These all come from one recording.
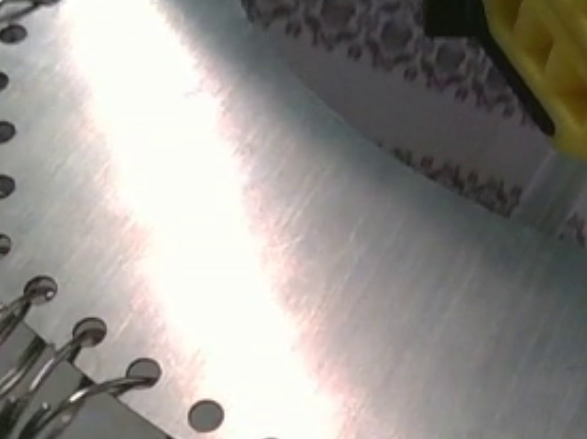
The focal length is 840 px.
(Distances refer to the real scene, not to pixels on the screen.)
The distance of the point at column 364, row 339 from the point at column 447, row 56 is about 70.4 centimetres.
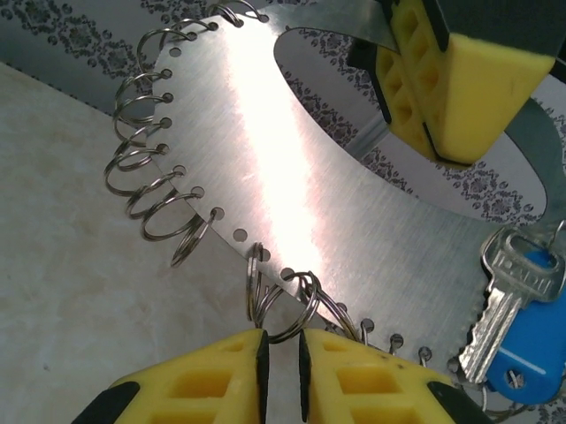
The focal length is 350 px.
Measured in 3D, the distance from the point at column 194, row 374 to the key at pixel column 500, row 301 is 10.5 centimetres.
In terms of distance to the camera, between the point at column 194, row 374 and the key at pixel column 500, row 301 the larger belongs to the key at pixel column 500, row 301.
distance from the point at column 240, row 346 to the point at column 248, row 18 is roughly 12.1 centimetres
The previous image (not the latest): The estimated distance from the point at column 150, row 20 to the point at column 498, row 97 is 72.2 centimetres.
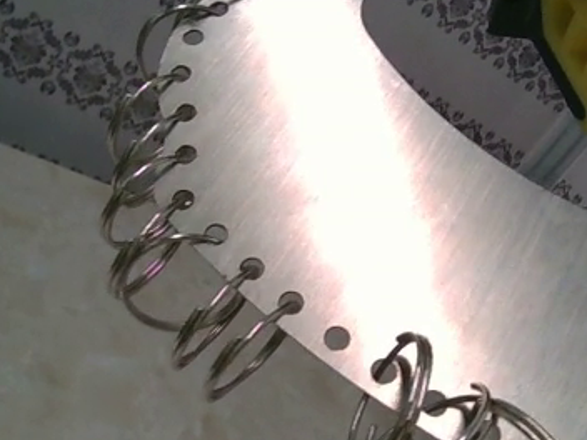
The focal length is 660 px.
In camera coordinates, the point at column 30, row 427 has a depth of 39.4 centimetres.
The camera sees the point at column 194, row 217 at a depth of 12.0 centimetres.
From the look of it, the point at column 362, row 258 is 11.8 centimetres from the camera.
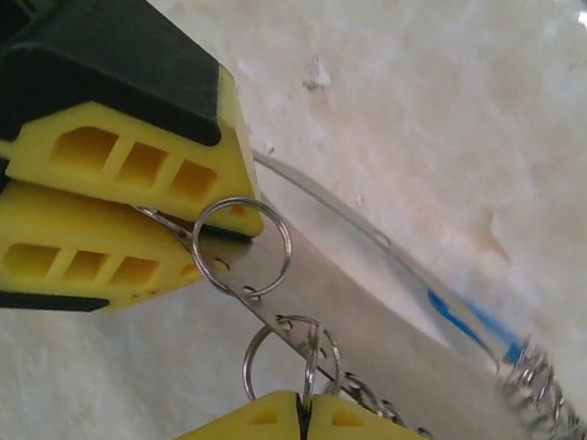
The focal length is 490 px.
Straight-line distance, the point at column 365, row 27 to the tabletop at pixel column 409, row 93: 3.8 centimetres.
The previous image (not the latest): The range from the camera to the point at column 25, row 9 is 62.7 centimetres.
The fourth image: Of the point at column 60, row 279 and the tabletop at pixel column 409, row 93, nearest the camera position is the point at column 60, row 279.
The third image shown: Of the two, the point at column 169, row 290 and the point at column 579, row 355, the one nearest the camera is the point at column 579, row 355.
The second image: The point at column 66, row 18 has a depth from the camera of 52.9 centimetres.
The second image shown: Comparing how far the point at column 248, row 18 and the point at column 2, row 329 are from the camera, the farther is the point at column 2, row 329.
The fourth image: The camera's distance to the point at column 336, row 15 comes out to 23.5 centimetres.
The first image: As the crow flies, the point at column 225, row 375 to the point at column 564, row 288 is 4.7 centimetres.
